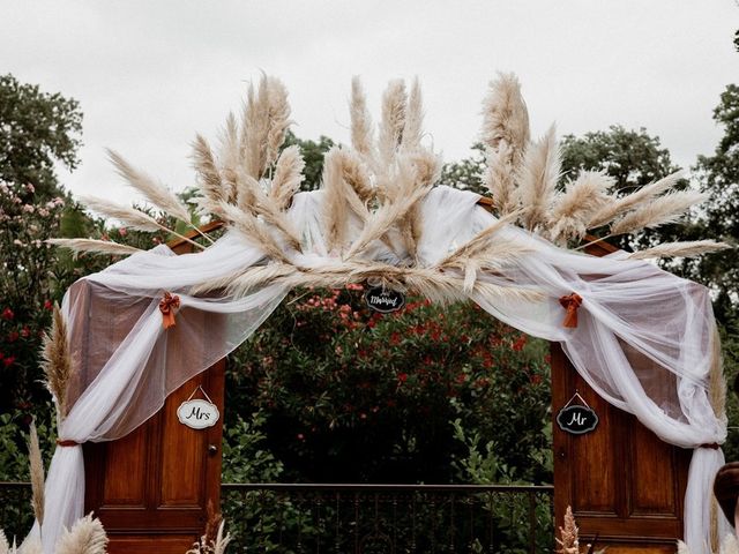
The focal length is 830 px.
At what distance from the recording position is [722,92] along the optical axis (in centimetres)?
1296

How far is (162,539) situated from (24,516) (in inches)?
107

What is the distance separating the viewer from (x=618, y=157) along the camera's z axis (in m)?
14.8

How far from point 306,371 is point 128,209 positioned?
11.7ft

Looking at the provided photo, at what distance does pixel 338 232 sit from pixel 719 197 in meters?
10.1

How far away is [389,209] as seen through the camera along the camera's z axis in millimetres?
5082

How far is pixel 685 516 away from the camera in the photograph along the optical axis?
192 inches

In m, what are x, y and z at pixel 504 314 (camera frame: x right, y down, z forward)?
(0.84, 0.23, 5.19)

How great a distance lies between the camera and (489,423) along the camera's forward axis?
28.4 feet

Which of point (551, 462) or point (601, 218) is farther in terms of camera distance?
point (551, 462)

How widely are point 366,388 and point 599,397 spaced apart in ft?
11.9

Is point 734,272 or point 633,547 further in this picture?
point 734,272

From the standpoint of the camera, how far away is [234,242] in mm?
5379

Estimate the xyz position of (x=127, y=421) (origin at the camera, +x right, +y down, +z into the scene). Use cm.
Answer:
(-148, 88, 510)

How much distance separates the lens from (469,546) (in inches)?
313

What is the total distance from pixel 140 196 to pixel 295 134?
12.5 meters

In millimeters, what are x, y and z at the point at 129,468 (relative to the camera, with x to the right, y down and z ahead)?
(-1474, 1176, 5137)

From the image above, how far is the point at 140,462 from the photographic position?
515 cm

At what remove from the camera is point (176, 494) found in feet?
16.9

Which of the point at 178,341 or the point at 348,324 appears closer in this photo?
the point at 178,341

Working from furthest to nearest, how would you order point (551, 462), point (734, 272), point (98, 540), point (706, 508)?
point (734, 272) > point (551, 462) > point (706, 508) > point (98, 540)

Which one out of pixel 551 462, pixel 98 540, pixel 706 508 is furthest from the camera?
pixel 551 462

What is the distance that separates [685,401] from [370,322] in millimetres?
4294
